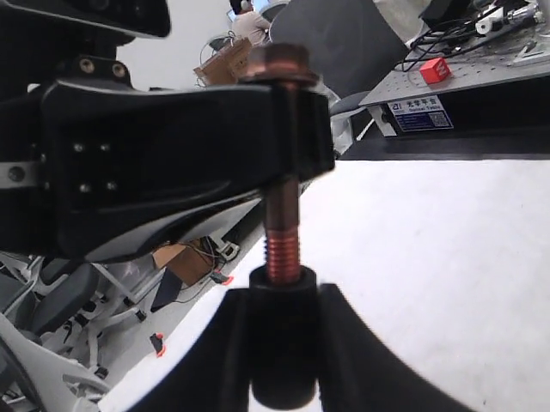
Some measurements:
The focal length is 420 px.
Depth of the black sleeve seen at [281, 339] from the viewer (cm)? 10.0
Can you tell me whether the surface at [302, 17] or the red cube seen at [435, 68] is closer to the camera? red cube seen at [435, 68]
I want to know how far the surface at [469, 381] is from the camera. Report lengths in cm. 34.7
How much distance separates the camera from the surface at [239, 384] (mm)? 83
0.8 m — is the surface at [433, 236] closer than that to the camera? yep
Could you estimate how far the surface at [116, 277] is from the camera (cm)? 332.5
